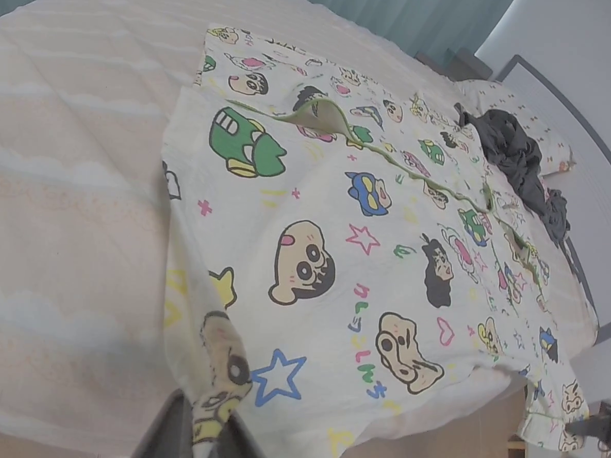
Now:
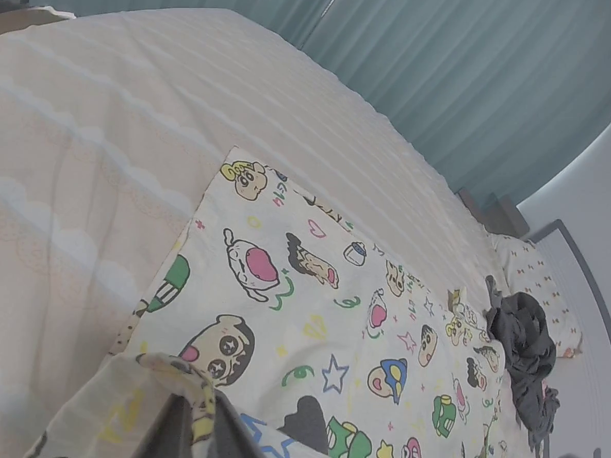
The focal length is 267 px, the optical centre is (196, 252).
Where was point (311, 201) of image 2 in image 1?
[271, 41]
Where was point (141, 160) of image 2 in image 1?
[156, 37]
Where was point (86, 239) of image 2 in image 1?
[151, 62]
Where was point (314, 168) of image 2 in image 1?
[267, 33]
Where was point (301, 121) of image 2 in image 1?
[246, 12]
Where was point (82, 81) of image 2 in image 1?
[90, 17]
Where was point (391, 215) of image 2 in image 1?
[340, 55]
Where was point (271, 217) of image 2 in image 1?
[248, 51]
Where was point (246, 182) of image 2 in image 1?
[225, 37]
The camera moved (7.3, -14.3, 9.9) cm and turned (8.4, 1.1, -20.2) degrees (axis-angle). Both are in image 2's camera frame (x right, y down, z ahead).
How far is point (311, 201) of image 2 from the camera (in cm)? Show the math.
Match in image 1: (271, 41)
Lens distortion: too large to triangulate
Depth by eye ≈ 25.1 cm
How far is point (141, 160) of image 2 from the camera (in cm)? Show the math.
Match in image 1: (156, 37)
Lens distortion: too large to triangulate
Depth by eye ≈ 19.4 cm
